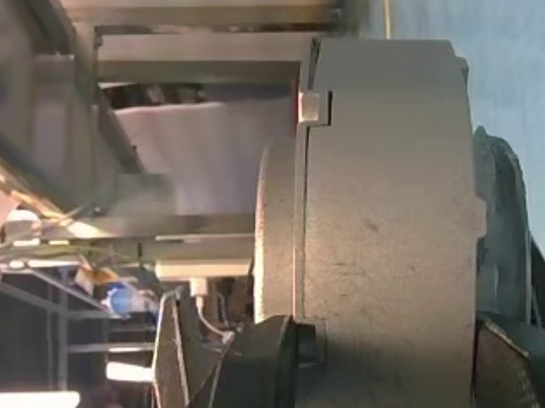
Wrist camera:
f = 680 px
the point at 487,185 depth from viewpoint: 10.8 centimeters
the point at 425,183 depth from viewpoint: 9.6 centimeters
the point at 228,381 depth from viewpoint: 7.6 centimeters
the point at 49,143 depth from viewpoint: 94.5 centimeters
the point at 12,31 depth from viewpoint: 86.6 centimeters
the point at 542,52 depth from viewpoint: 33.0 centimeters
